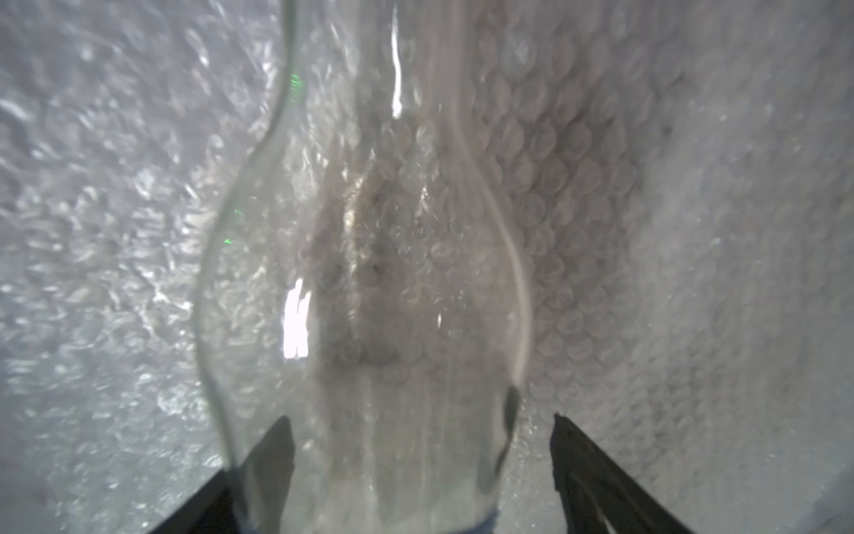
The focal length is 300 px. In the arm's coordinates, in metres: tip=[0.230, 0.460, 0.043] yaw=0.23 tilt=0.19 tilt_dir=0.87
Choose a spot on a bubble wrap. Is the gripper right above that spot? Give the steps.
Bubble wrap: pixel (662, 117)
Going straight down, the gripper lands at: (413, 383)
Gap right in the image ≈ 0.077 m
Gap up in the image ≈ 0.089 m
Image right, in the arm's axes = (cos(yaw), sin(yaw)) = (cos(0.23), sin(0.23)) = (0.974, 0.228)
Image up, in the arm's axes = (-sin(yaw), cos(yaw)) = (-0.228, 0.974)
Move = gap right × image right + gap up × image up = 0.077 × (0.974, 0.228) + 0.089 × (-0.228, 0.974) = (0.055, 0.104) m
Goal = tip + move = (0.230, 0.460) + (0.055, 0.104) = (0.285, 0.564) m
Distance to move = √(0.055² + 0.104²) = 0.118 m
Lined up (within 0.02 m)? 0.118 ≥ 0.02, so no
